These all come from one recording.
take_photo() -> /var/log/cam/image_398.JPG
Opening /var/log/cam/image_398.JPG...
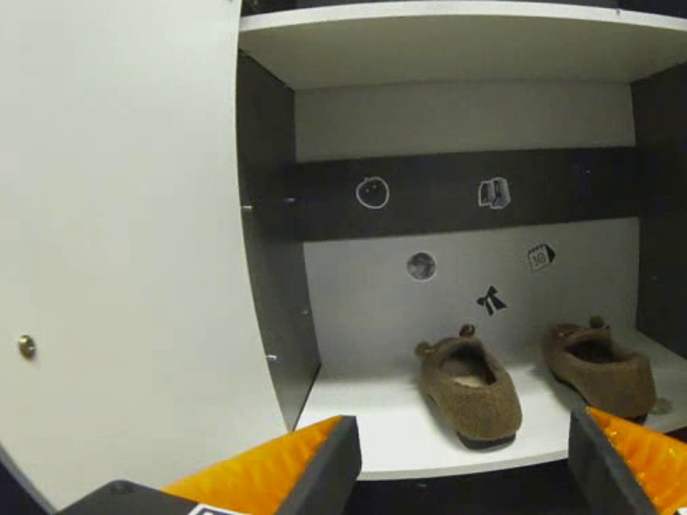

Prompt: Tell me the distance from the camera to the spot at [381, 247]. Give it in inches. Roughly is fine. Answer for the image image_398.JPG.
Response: Its depth is about 24 in.

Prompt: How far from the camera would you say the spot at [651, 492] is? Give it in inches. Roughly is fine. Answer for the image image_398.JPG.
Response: 3 in.

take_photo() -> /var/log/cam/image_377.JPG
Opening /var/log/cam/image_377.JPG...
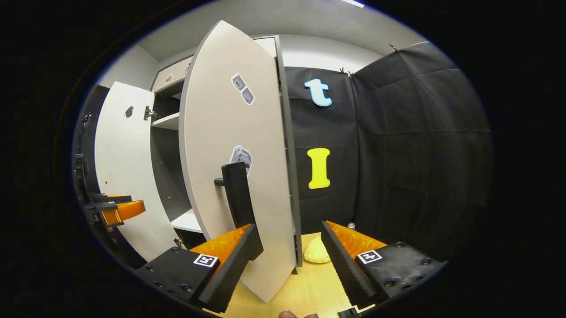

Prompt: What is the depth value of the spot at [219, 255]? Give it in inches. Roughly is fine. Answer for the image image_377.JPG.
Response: I'd estimate 3 in.

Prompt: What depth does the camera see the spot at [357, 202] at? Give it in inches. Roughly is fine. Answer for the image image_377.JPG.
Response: Looks like 41 in.

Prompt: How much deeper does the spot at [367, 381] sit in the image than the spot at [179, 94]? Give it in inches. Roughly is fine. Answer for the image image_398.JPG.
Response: Depth difference is 13 in.

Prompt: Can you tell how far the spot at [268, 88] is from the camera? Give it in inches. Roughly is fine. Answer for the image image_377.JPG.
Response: About 11 in from the camera.

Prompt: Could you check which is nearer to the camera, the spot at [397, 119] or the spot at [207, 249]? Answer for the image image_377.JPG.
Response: Going with the spot at [207, 249].

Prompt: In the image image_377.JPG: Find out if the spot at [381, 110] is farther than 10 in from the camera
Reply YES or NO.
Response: YES.

